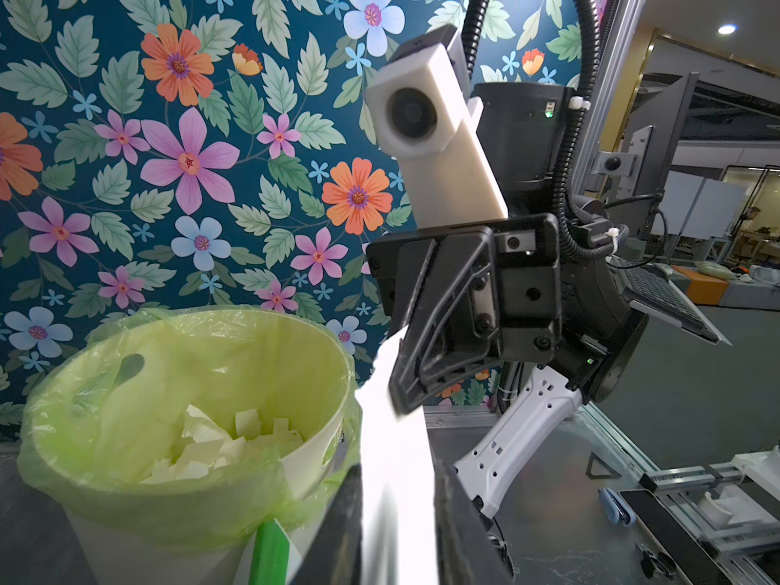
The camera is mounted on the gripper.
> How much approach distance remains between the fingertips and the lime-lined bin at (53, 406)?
5.2 inches
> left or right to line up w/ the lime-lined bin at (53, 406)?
Left
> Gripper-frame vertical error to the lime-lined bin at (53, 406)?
4.1 inches down
